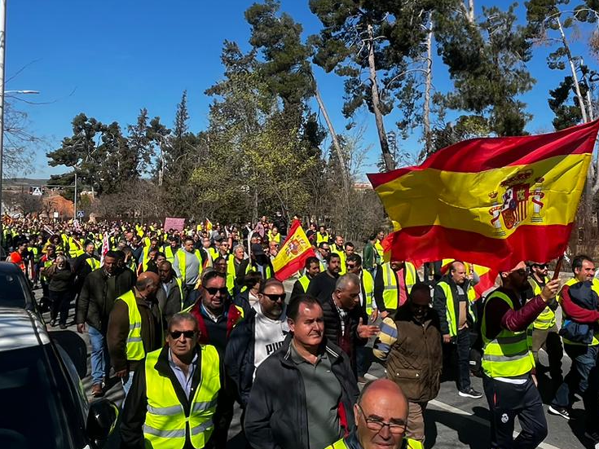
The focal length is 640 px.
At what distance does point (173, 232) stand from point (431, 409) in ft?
47.4

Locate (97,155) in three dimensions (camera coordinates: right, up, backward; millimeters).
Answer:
(-24433, 8639, -79483)

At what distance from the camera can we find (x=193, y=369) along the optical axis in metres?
4.20

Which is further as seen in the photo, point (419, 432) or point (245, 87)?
point (245, 87)

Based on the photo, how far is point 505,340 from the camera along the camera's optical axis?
5040mm

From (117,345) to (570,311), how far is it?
15.4 feet

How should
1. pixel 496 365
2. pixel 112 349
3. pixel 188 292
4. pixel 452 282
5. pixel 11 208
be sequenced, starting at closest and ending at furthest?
1. pixel 496 365
2. pixel 112 349
3. pixel 452 282
4. pixel 188 292
5. pixel 11 208

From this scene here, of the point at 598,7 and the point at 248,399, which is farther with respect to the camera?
the point at 598,7

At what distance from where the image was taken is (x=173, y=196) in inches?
1794

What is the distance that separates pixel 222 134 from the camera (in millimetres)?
33663

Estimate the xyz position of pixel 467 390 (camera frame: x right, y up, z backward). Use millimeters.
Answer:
(2184, -2126, -8299)

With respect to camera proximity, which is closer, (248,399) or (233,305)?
(248,399)

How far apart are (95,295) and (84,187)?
75.7m

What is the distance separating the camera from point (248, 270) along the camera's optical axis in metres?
10.9

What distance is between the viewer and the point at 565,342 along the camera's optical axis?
7386 mm

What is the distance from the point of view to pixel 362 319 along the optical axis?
8475 mm

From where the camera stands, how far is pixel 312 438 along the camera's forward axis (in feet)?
12.0

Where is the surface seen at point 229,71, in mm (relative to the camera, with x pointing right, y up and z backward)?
(-5075, 11399, -47168)

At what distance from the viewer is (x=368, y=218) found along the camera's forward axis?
31.1 meters

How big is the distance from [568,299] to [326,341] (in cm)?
386

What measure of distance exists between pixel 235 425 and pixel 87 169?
250 ft

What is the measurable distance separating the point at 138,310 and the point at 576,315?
4544mm

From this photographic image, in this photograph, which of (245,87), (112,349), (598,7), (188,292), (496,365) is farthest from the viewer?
(245,87)
